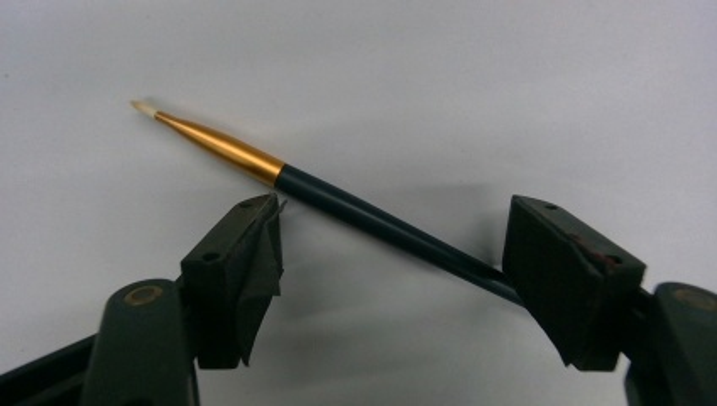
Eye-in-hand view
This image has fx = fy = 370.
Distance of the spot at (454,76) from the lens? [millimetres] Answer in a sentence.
It's 105 mm away.
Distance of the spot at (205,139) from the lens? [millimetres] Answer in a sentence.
It's 98 mm away.
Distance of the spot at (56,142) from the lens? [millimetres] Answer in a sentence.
It's 99 mm away.
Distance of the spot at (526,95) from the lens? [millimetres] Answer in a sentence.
It's 106 mm away.
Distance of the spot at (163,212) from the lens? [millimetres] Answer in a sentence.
It's 101 mm away.
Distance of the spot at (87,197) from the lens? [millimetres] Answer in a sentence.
It's 99 mm away.
